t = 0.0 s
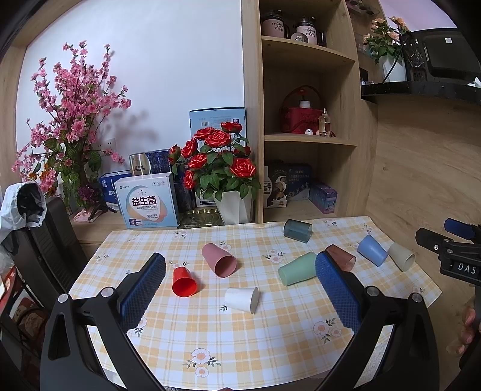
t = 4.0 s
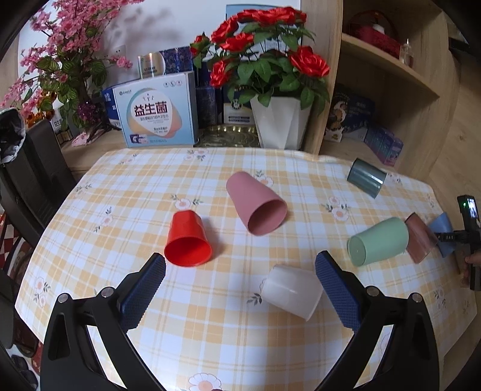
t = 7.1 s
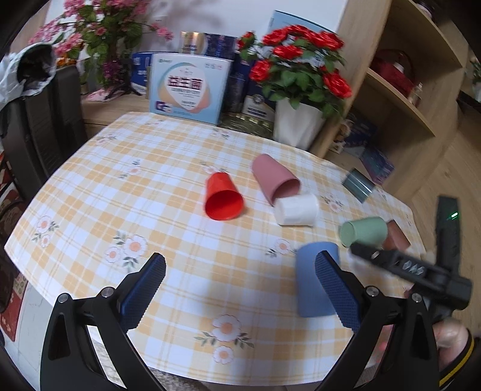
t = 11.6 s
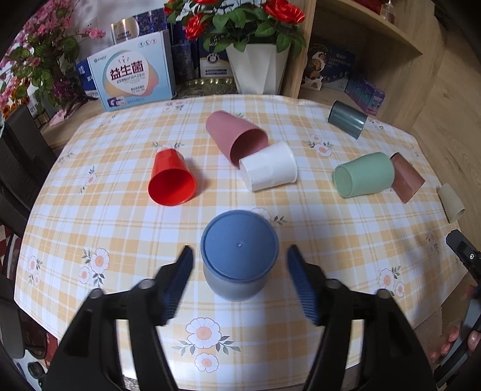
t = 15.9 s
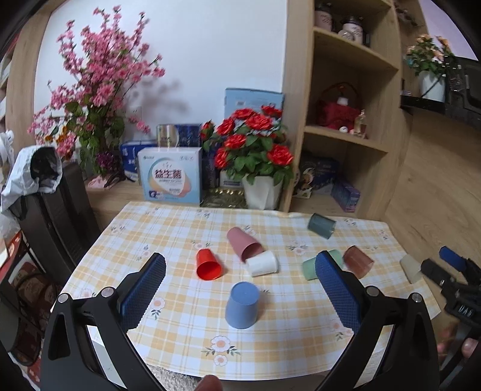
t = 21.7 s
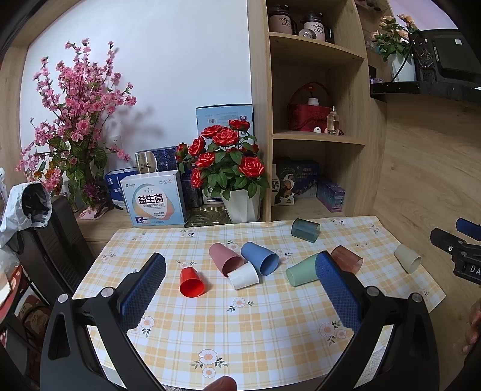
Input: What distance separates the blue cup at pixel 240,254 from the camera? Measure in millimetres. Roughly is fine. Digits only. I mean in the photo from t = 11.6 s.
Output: 116
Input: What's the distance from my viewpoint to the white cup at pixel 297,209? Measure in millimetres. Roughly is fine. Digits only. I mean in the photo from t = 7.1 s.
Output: 312
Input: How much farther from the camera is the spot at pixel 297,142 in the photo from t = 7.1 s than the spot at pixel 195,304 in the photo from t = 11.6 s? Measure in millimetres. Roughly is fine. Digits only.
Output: 368
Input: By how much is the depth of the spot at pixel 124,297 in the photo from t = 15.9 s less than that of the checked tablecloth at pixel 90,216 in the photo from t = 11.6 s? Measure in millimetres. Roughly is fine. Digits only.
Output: 174
